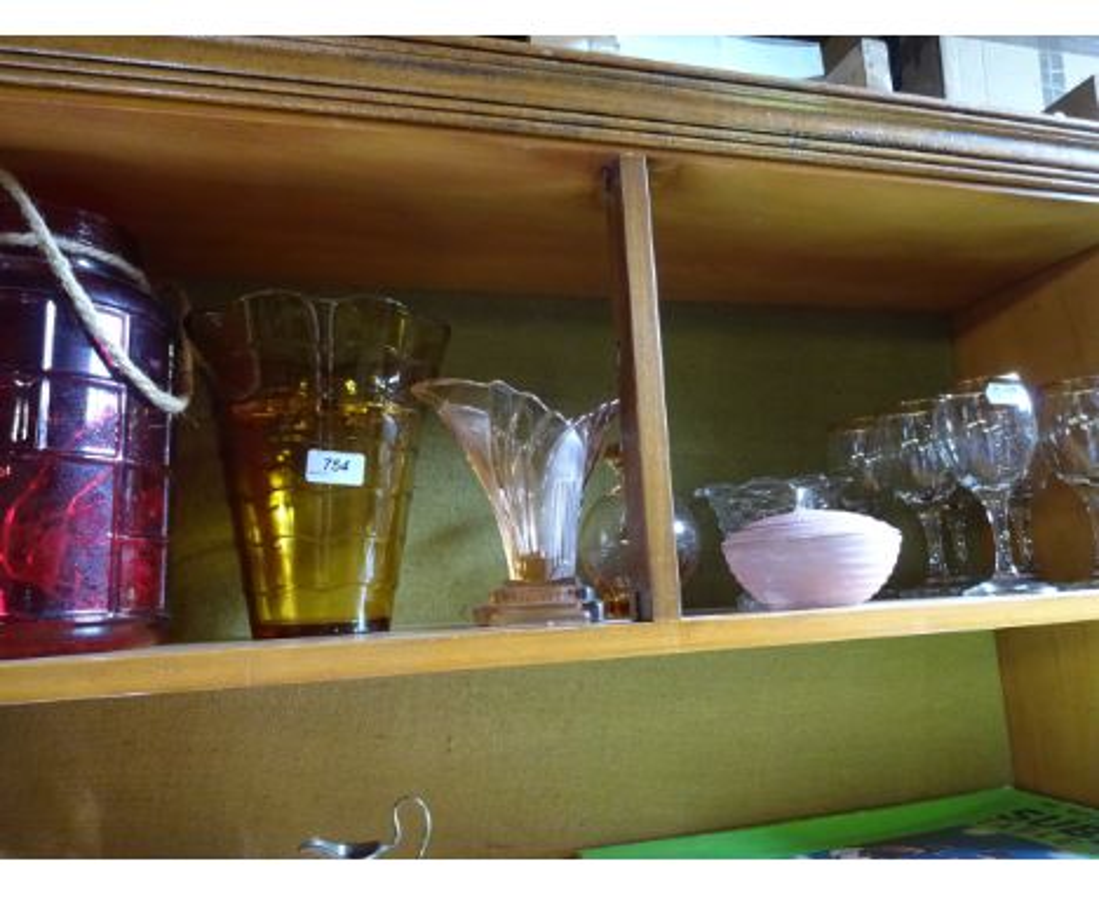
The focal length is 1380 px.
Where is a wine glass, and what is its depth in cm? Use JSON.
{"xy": [992, 463], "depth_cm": 102.7}
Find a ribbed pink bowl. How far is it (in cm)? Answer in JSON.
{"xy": [813, 562], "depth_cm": 88.5}
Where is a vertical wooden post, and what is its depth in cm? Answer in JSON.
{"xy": [644, 388], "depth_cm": 84.3}
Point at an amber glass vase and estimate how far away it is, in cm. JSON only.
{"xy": [318, 449], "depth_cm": 90.1}
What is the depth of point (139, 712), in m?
0.98
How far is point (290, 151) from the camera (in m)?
0.85
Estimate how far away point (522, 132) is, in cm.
84.8
